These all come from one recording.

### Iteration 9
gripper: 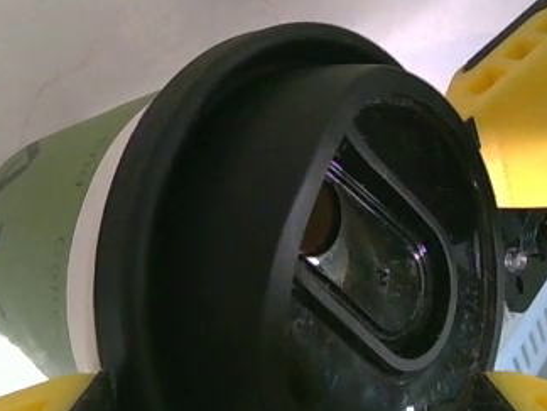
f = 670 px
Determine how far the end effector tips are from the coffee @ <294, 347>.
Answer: roughly 0.008 m

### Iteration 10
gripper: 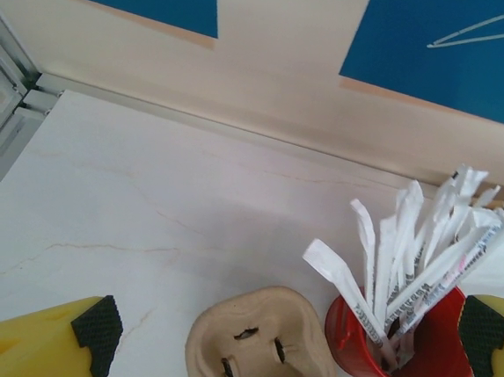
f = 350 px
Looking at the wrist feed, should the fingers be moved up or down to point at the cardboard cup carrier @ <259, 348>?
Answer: Shift down.
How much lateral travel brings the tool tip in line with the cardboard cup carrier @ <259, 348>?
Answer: Close to 0.021 m left.
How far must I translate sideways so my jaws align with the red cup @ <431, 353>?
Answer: I'd say 0.132 m right.
